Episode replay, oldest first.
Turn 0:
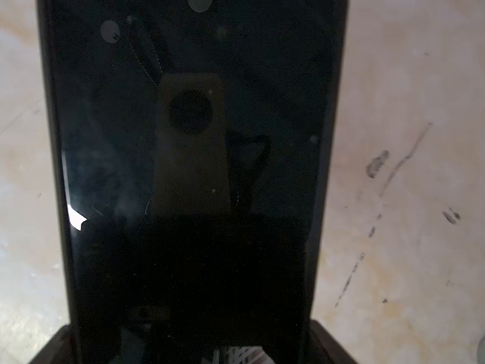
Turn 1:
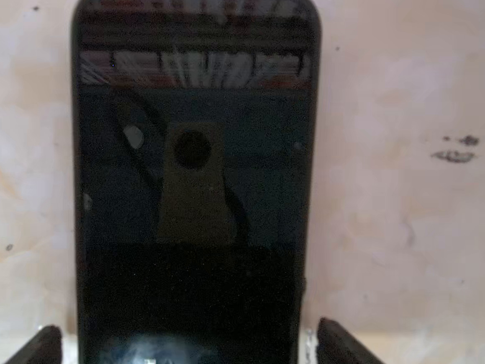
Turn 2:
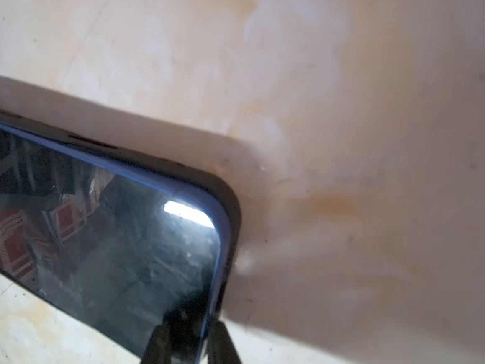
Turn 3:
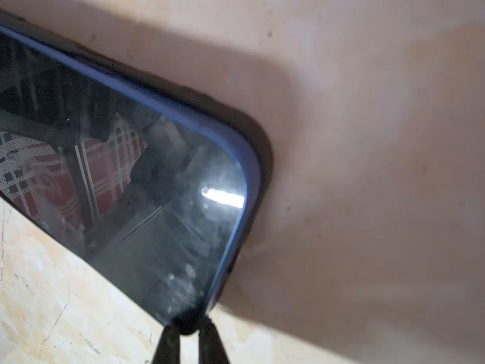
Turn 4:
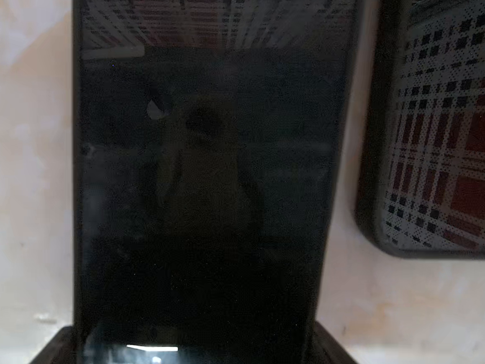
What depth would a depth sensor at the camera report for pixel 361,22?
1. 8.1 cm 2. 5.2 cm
1.
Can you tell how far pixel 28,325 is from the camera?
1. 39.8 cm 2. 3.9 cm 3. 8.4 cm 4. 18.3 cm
3.
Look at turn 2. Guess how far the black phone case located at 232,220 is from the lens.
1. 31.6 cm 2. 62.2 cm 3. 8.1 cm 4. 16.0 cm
3.
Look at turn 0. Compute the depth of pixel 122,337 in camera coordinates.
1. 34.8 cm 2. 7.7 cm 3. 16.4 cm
2.
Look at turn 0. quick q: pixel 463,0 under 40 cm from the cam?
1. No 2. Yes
2.
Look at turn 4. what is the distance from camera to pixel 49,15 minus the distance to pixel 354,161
-2.5 cm
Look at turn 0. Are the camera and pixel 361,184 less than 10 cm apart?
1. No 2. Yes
1.
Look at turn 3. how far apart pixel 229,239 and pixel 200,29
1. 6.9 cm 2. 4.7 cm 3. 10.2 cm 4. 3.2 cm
2.
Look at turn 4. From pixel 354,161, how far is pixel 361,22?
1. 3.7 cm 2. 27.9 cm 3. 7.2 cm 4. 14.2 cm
1.
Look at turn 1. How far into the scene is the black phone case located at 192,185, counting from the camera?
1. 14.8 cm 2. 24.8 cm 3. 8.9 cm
3.
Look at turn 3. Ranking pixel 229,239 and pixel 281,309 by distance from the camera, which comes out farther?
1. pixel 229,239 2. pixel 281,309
2.
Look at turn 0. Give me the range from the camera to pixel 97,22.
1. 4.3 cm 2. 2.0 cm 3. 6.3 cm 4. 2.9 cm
3.
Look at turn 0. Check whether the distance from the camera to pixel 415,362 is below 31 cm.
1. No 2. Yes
2.
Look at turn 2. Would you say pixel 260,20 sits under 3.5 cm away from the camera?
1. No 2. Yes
1.
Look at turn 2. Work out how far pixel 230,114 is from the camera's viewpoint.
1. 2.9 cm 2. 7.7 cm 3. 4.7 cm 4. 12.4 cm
2.
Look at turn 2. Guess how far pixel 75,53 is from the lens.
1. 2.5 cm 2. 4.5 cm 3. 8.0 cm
3.
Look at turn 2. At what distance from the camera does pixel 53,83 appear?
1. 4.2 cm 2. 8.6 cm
2.
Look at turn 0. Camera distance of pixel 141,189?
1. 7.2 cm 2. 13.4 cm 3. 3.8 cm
1.
